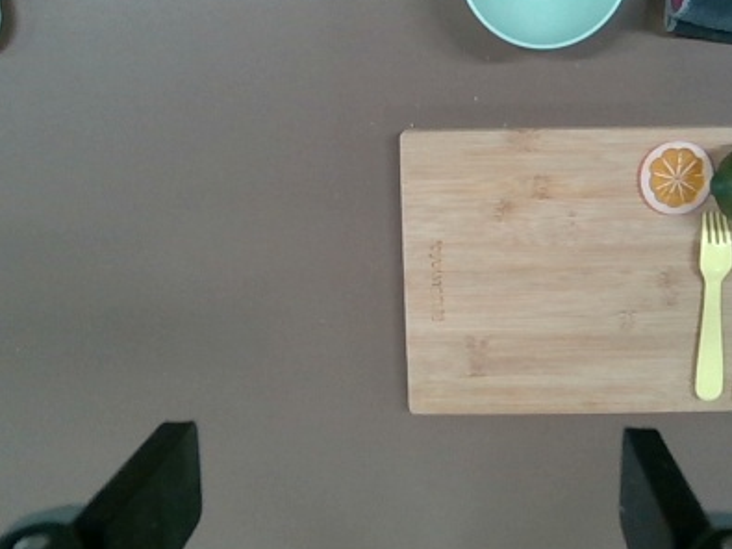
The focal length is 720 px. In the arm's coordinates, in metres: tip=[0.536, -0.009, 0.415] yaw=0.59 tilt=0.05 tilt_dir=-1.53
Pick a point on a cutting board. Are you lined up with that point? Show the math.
Cutting board: at (556, 292)
Spot straight below the gripper: (459, 175)
Offset right in the picture ≈ 0.077 m
Offset up in the picture ≈ -0.096 m
Picture right, in the arm's axes = (cos(yaw), sin(yaw)) = (cos(0.59), sin(0.59)) = (0.831, 0.556)
Picture up, in the arm's axes = (-sin(yaw), cos(yaw)) = (-0.556, 0.831)
Move = offset right · picture right + offset up · picture up = 0.077 · (0.831, 0.556) + (-0.096) · (-0.556, 0.831) = (0.117, -0.037) m
Goal = tip + move = (0.536, -0.009) + (0.117, -0.037) = (0.653, -0.046) m
Length of the move = √(0.117² + (-0.037)²) = 0.123 m
Lined up (within 0.02 m)? 0.123 ≥ 0.02, so no
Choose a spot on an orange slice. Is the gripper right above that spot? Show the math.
Orange slice: at (675, 171)
Spot straight below the gripper: (459, 175)
Offset right in the picture ≈ 0.167 m
Offset up in the picture ≈ 0.003 m
Picture right, in the arm's axes = (cos(yaw), sin(yaw)) = (cos(0.59), sin(0.59)) = (0.831, 0.556)
Picture up, in the arm's axes = (-sin(yaw), cos(yaw)) = (-0.556, 0.831)
Move = offset right · picture right + offset up · picture up = 0.167 · (0.831, 0.556) + 0.003 · (-0.556, 0.831) = (0.137, 0.095) m
Goal = tip + move = (0.536, -0.009) + (0.137, 0.095) = (0.673, 0.086) m
Length of the move = √(0.137² + 0.095²) = 0.167 m
Lined up (within 0.02 m)? 0.167 ≥ 0.02, so no
